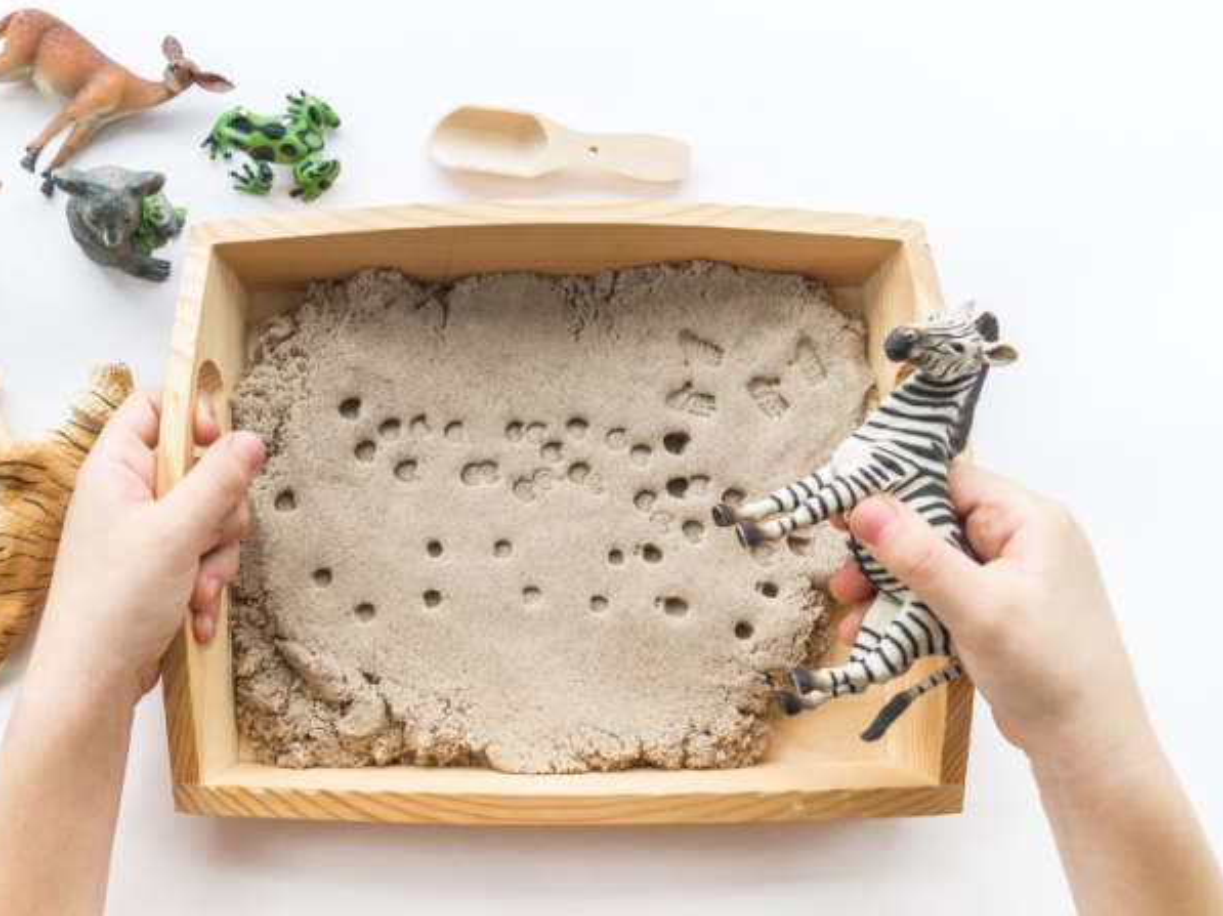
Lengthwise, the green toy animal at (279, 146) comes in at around 5.4 cm.
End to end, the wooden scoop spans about 10.2 cm.
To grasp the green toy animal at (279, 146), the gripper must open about 3.7 cm.
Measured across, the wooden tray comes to 32.2 cm.
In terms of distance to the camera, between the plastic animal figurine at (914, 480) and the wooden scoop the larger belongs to the wooden scoop.
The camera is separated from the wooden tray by 48.3 cm.
